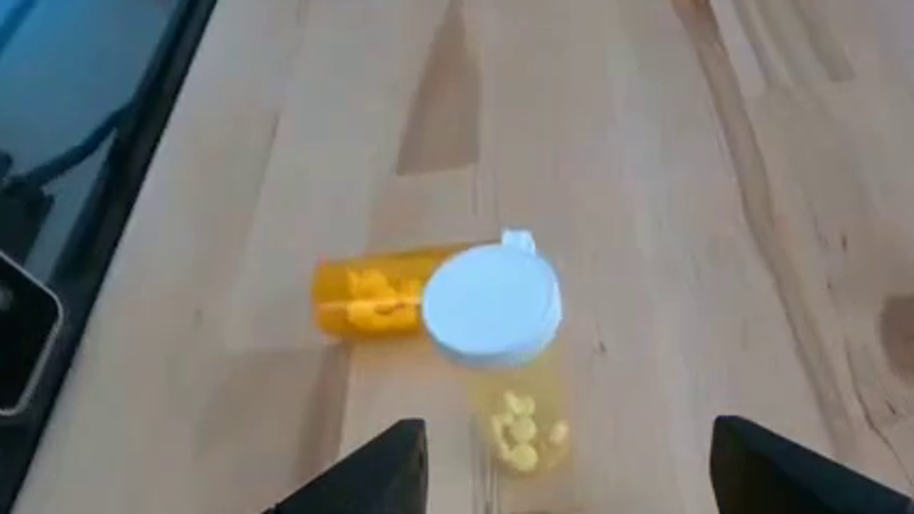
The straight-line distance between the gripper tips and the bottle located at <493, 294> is 3.5 centimeters.
